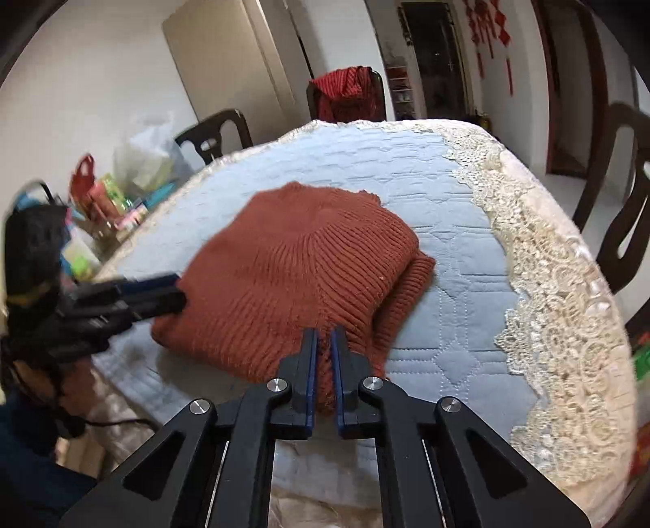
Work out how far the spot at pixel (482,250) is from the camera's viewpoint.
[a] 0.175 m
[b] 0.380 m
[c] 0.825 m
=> [a]
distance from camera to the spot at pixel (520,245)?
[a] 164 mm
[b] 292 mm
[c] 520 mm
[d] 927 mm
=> [a]
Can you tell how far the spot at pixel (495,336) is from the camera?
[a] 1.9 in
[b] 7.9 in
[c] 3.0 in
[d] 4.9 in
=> [d]
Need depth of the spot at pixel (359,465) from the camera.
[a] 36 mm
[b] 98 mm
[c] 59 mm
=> [b]
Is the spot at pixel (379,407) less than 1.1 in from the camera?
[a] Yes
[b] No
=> [b]
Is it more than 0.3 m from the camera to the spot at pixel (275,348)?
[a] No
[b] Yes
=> [a]
